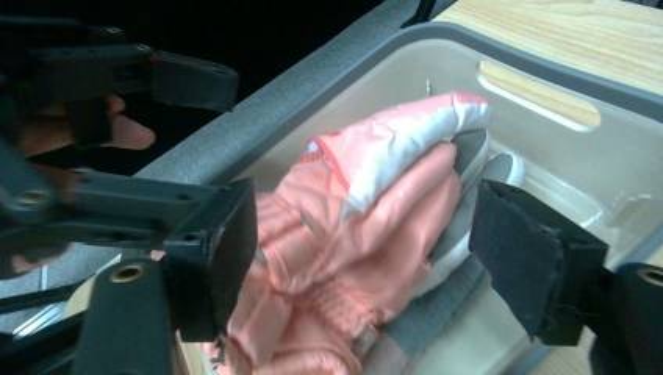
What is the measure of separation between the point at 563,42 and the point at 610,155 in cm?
16.9

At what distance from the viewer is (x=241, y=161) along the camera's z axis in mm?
234

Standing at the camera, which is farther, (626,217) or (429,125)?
(626,217)

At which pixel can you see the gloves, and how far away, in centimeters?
(352, 235), 15.4 centimeters

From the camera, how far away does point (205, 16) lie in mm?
1103

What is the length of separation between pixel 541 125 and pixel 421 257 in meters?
0.130

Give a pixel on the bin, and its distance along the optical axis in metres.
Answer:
[549,64], 0.188 metres

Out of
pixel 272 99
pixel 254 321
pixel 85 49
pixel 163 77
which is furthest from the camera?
pixel 272 99

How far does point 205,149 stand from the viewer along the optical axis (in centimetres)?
135.5

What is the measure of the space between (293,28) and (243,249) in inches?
55.59

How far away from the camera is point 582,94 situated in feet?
0.593

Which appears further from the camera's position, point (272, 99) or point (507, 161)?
point (272, 99)

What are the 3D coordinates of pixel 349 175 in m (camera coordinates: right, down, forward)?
(0.009, -0.005, 0.162)

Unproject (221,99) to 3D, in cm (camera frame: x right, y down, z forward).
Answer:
(-6.0, -4.8, 18.5)

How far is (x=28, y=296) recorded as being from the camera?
1076 mm

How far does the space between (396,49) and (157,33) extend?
3.442 feet

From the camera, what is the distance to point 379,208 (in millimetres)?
160

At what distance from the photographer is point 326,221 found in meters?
0.152

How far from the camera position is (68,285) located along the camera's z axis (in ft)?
3.666
